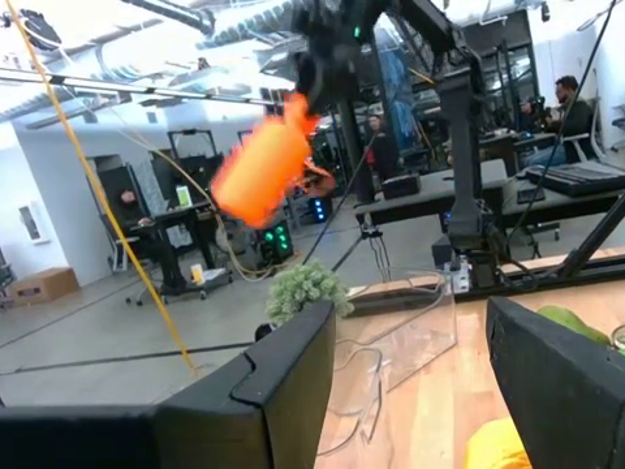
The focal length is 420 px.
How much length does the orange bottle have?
7 in
